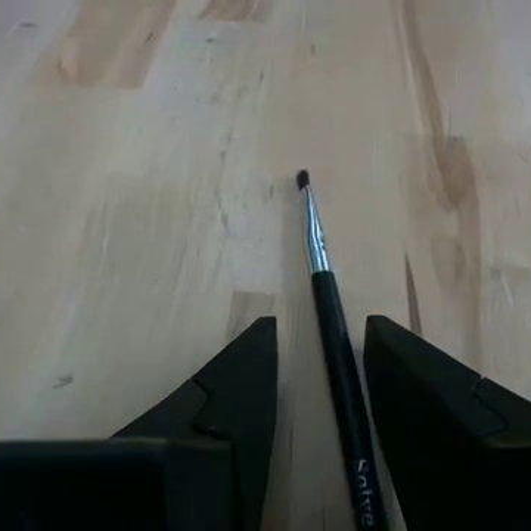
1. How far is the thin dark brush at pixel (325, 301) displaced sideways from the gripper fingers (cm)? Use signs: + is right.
-0.2
